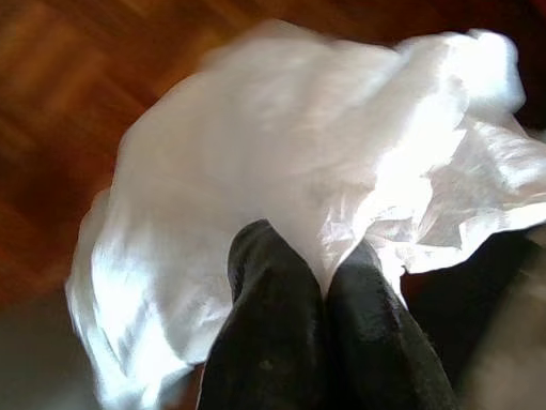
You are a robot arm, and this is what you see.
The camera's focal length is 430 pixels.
**Question:** Of the spot at (x=207, y=319) and the spot at (x=290, y=143), is the latter farther from the camera? Return a boolean.
**Answer:** False

**Question:** From the crumpled white plastic bag at pixel (x=300, y=171), how far is the spot at (x=207, y=319)? Round it. Answer in a sentence.
**Answer:** From the crumpled white plastic bag at pixel (x=300, y=171) to the spot at (x=207, y=319) it is 6 cm.

**Question:** Tell me which of the crumpled white plastic bag at pixel (x=300, y=171) and the spot at (x=464, y=133) is more distant from the lens. Answer in a sentence.
**Answer:** Of the crumpled white plastic bag at pixel (x=300, y=171) and the spot at (x=464, y=133), the more remote from the camera is the spot at (x=464, y=133).

**Question:** Of the spot at (x=379, y=18) and the spot at (x=296, y=184), which is a longer way from the camera? Answer in a sentence.
**Answer:** Out of the spot at (x=379, y=18) and the spot at (x=296, y=184), the one further from the camera is the spot at (x=379, y=18).

**Question:** If I'm looking through this camera, how far away is the spot at (x=372, y=157)? Round it. Answer in a sentence.
**Answer:** The distance from the camera to the spot at (x=372, y=157) is 9 cm.

